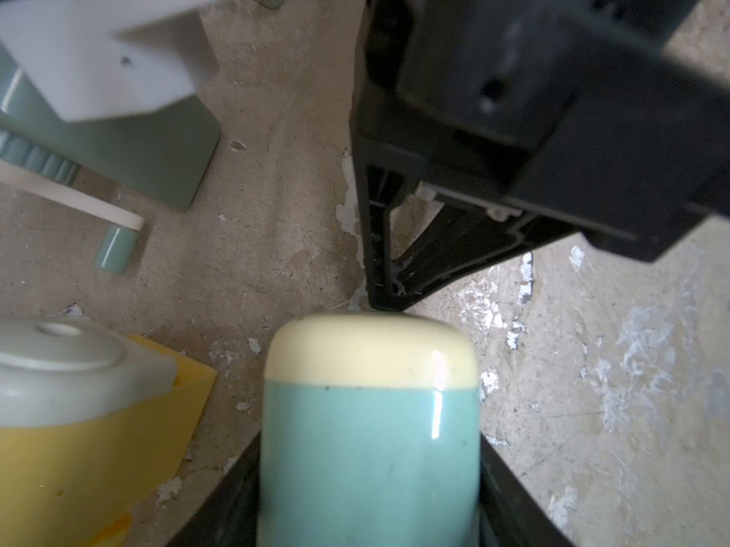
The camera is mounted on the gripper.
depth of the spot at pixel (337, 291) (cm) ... 15
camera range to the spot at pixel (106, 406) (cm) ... 9
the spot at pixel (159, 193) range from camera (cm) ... 14
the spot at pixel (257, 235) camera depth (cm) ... 16
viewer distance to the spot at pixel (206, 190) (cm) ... 17
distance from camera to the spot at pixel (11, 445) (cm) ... 8
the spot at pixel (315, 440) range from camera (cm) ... 7
